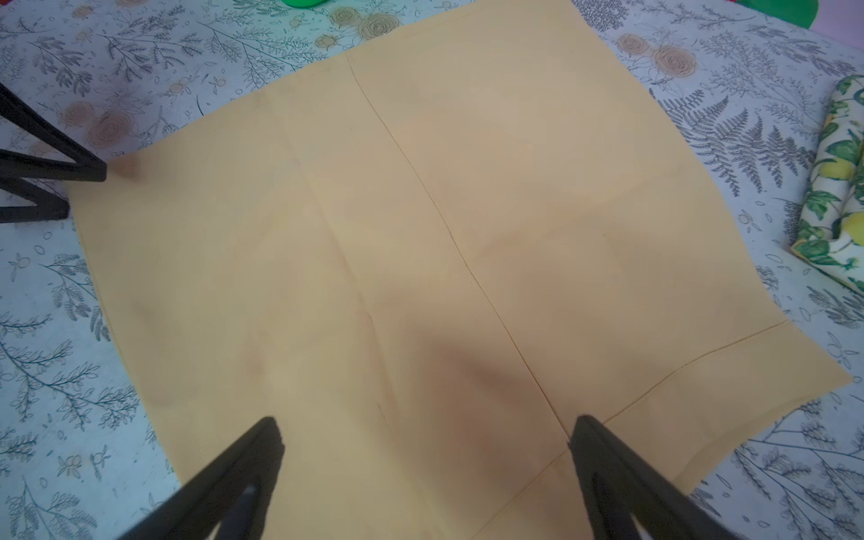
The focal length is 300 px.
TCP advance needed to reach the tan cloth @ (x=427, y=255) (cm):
14.4
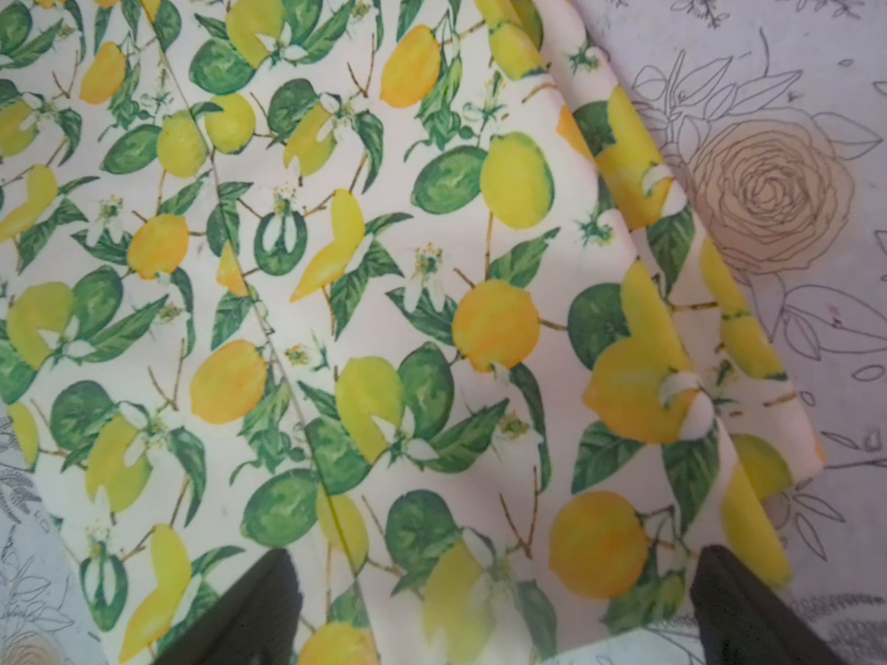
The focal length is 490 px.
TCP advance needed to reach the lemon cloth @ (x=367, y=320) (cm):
6.8
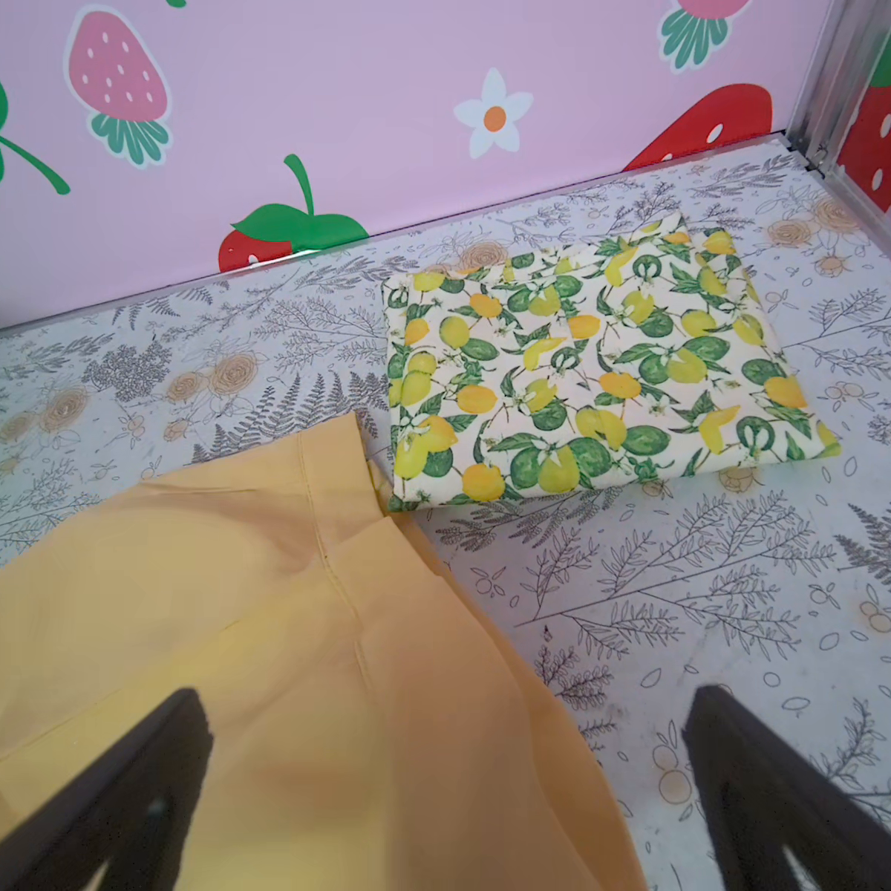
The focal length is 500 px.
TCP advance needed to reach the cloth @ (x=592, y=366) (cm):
23.3
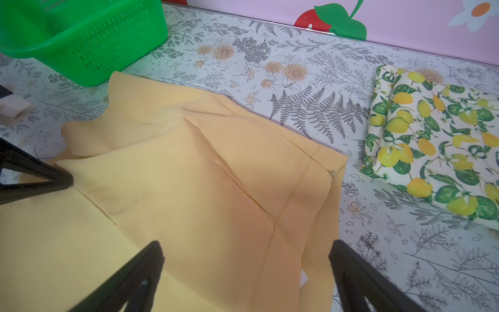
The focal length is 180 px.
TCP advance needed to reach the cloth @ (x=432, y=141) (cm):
13.9
